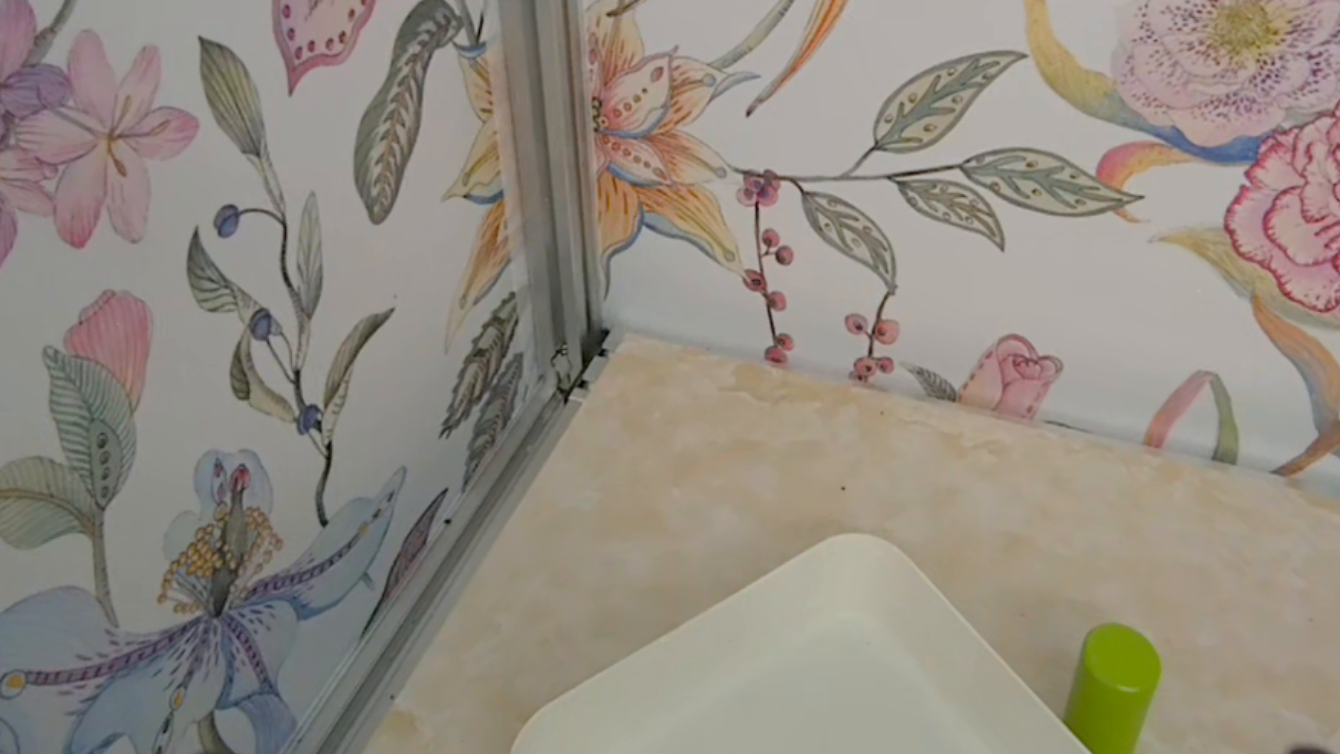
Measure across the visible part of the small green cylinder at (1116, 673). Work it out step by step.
Real size: about 4.9 cm
Edge pixels: (1090, 751), (1133, 628)
Size in pixels = sqrt((1133 - 1090)^2 + (751 - 628)^2) = 130 px
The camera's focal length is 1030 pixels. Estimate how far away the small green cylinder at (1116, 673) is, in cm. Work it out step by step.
Distance = focal length * real size / size in pixels = 1030 * 4.9 / 130 = 38.8 cm
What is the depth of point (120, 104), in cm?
33.2
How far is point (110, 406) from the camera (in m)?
0.35
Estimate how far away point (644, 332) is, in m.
0.68
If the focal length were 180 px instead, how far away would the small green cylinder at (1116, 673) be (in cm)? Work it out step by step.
Distance = focal length * real size / size in pixels = 180 * 4.9 / 130 = 6.8 cm
